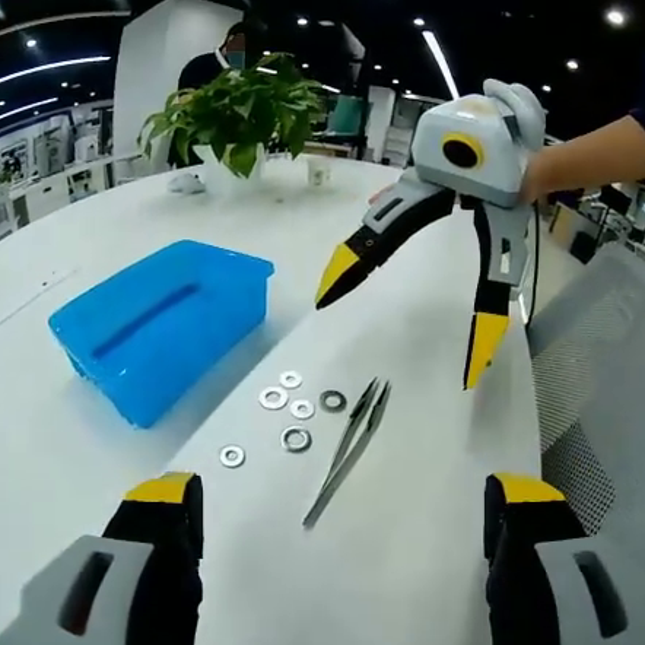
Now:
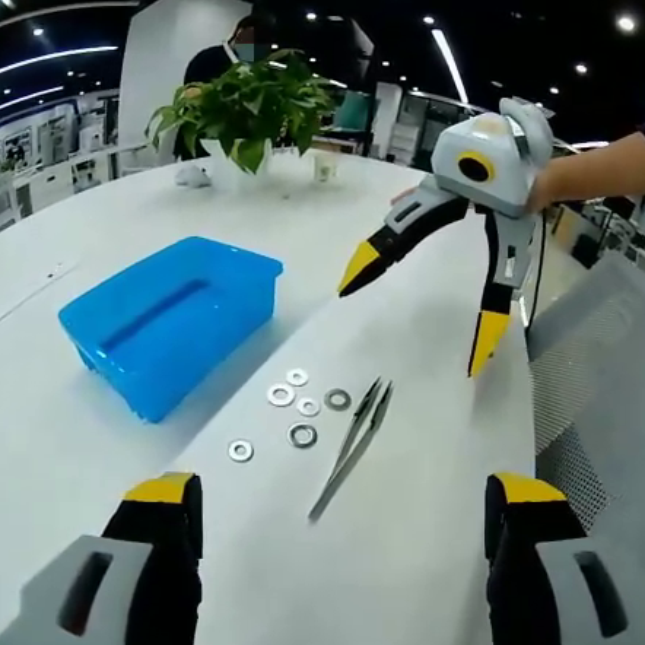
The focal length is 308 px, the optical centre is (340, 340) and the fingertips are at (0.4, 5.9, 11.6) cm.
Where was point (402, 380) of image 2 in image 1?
[399, 380]
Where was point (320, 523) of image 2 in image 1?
[316, 529]
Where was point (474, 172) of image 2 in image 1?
[461, 158]
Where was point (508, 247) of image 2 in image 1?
[502, 240]
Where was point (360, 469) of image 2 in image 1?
[357, 472]
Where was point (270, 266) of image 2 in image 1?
[261, 267]
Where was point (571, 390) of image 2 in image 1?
[575, 385]
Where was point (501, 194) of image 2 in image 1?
[492, 181]
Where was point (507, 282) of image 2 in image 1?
[503, 279]
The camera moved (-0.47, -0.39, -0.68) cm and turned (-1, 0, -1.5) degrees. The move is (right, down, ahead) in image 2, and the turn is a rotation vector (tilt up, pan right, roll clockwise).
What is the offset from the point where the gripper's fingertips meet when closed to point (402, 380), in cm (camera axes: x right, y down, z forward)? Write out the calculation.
Match in image 1: (399, 380)
Lens distortion: small
With the camera's turn undone = (399, 380) rotated by (1, 0, 1.5) degrees = (398, 376)
Shift in x = 398 − 402 = -4 px, too small to triangulate
Depth ≈ 24.4 cm
Right of the camera = (x − centre x) × depth ÷ focal length = (402 − 340) × 24.4 ÷ 308 = 4.9 cm
Down from the camera = (y − centre y) × depth ÷ focal length = (380 − 340) × 24.4 ÷ 308 = 3.2 cm
From the fingertips = (right, down, depth) − fingertips = (4.9, 3.2, 24.4) − (0.4, 5.9, 11.6) = (4.5, -2.7, 12.8) cm
Between the fingers? no
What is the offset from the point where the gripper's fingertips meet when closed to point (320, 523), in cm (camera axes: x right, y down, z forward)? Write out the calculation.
Match in image 1: (316, 529)
Lens distortion: too large to triangulate
Depth ≈ 14.8 cm
Right of the camera ≈ -1.1 cm
Down from the camera ≈ 10.1 cm
From the fingertips = (right, down, depth) − fingertips = (-1.1, 10.1, 14.8) − (0.4, 5.9, 11.6) = (-1.5, 4.2, 3.2) cm
Between the fingers? no
